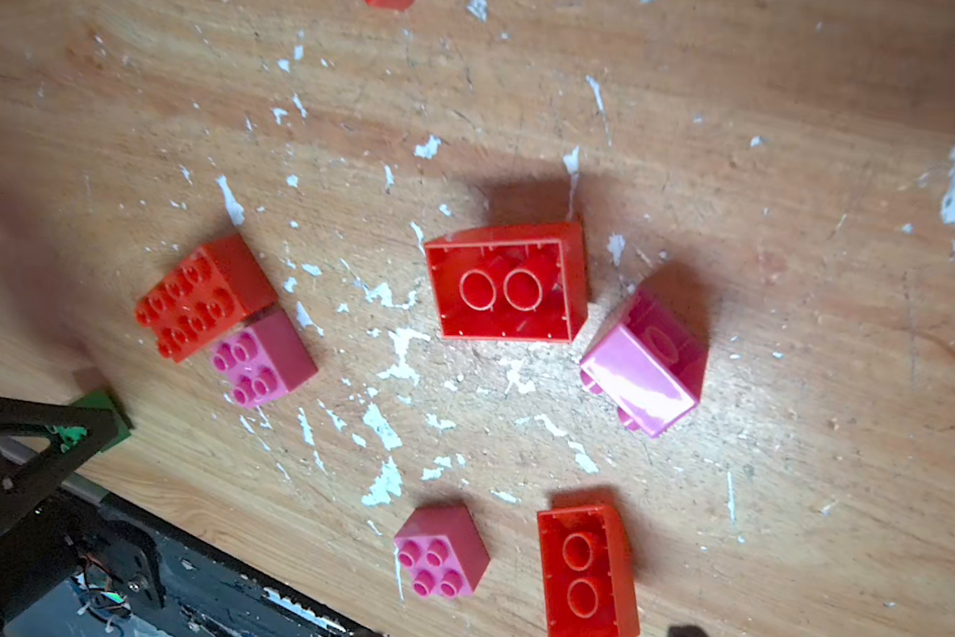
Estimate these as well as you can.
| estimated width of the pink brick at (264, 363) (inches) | 1.5 |
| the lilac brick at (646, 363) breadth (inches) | 1.3 |
